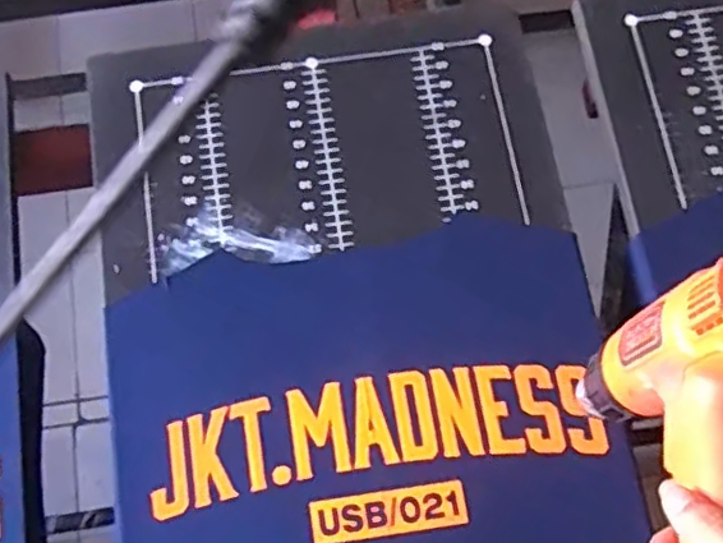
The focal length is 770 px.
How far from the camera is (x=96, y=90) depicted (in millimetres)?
710

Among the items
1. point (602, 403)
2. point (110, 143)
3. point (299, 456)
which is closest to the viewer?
point (602, 403)

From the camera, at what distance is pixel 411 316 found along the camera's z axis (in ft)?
2.144

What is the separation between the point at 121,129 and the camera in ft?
2.367

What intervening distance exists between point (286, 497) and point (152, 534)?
0.107 m

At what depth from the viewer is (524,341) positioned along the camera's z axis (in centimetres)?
64.8

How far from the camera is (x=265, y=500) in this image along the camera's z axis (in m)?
0.581

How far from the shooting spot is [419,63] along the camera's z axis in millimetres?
733

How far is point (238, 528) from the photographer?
1.882 feet

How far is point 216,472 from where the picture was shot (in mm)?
586

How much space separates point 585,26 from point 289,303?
1.284ft

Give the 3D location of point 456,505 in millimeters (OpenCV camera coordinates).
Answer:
(74, 182, 583)

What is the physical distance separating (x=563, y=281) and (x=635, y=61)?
233 mm

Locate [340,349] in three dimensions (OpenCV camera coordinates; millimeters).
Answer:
(-18, 67, 643)

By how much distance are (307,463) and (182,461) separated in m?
0.099

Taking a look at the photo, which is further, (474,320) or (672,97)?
(672,97)

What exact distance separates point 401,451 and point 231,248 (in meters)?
0.224

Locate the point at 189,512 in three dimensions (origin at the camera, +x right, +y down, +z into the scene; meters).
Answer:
(-0.133, 0.188, 0.576)

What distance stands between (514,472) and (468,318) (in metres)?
0.134

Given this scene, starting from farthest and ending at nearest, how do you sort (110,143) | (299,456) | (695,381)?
(110,143)
(299,456)
(695,381)

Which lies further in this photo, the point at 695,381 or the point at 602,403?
the point at 602,403

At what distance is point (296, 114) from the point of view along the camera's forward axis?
708mm

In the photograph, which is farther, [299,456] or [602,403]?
[299,456]
